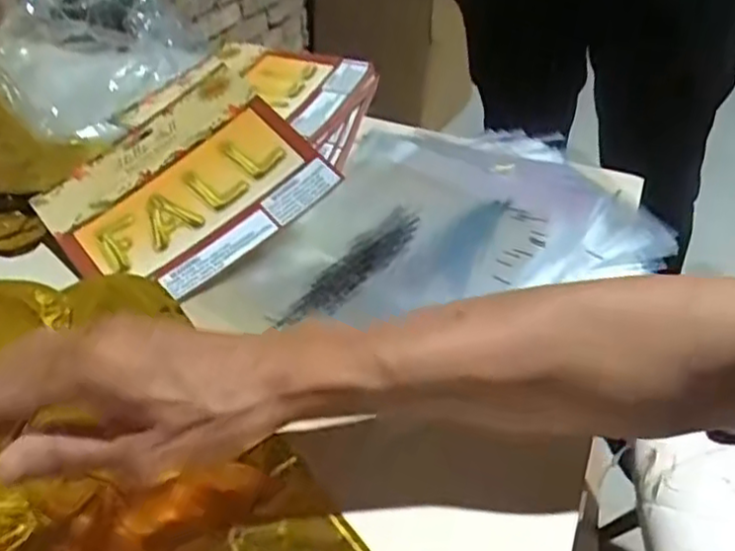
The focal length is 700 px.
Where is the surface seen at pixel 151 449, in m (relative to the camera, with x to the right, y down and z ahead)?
(-0.092, 0.074, 0.296)

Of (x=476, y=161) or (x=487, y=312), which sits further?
(x=476, y=161)

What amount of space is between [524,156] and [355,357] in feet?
1.33

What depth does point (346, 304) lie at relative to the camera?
498 millimetres

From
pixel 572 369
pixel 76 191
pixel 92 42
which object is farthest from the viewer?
pixel 92 42

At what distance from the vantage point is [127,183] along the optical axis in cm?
54.5

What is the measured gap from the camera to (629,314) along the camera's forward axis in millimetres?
332

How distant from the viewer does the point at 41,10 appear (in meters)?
0.60

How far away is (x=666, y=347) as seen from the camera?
1.055ft

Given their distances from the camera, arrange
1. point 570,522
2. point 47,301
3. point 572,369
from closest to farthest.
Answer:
point 572,369 → point 570,522 → point 47,301

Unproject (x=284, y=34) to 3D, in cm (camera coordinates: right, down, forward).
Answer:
(-27.2, -78.7, 226.7)

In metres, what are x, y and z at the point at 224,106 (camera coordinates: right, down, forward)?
(-0.117, -0.139, 0.569)

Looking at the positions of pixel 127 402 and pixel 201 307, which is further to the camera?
pixel 201 307

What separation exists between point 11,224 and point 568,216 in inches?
17.39

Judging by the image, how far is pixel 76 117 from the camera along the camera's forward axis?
28.23 inches

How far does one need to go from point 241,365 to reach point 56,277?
260 millimetres

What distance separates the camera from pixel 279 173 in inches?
21.04

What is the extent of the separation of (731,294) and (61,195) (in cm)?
47.4

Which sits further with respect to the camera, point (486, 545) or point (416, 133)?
point (416, 133)

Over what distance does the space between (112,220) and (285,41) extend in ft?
6.42

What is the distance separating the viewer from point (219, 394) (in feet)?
0.99

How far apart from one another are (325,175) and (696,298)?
11.20 inches

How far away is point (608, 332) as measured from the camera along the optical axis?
0.33 meters
